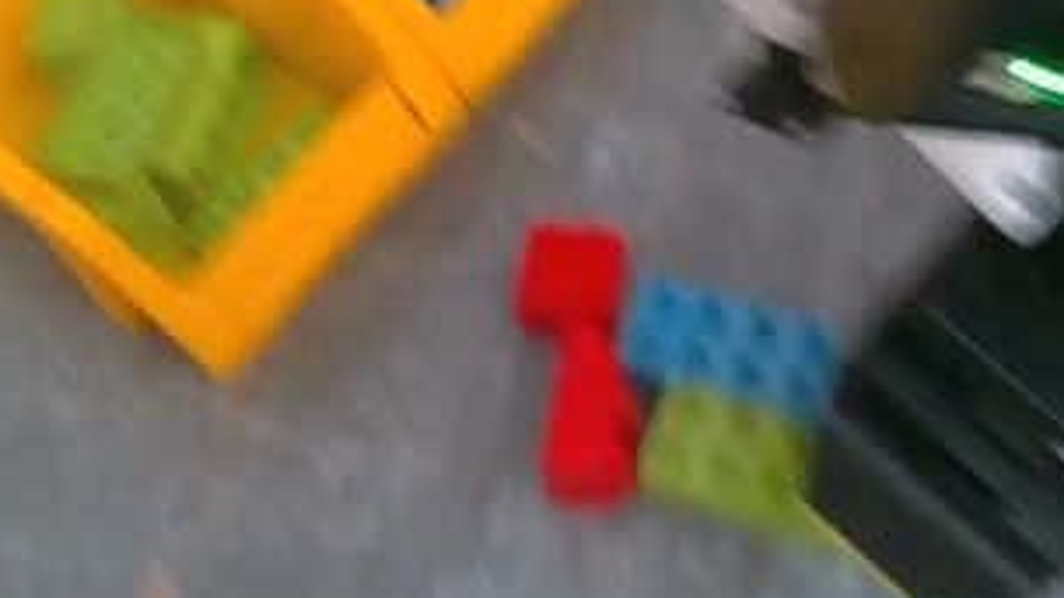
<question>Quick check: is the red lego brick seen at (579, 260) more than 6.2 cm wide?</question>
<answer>no</answer>
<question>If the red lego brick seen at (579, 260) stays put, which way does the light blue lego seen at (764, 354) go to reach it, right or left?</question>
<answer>left</answer>
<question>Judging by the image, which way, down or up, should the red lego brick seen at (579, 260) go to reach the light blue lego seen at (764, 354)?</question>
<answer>down</answer>
